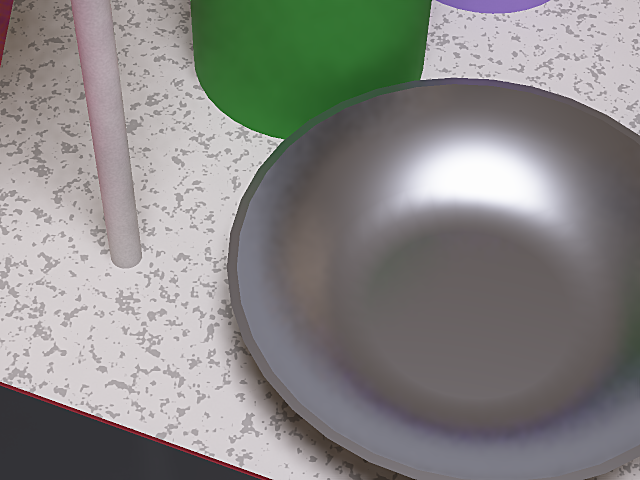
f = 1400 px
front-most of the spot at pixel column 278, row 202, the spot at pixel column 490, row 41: the spot at pixel column 278, row 202
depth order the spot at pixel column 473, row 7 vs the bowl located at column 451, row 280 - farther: the spot at pixel column 473, row 7
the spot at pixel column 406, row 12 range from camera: 460 millimetres
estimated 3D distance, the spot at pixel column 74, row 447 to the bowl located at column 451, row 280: 131 millimetres
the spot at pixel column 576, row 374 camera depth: 432 millimetres
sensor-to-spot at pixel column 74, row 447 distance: 407 millimetres
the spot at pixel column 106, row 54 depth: 378 millimetres
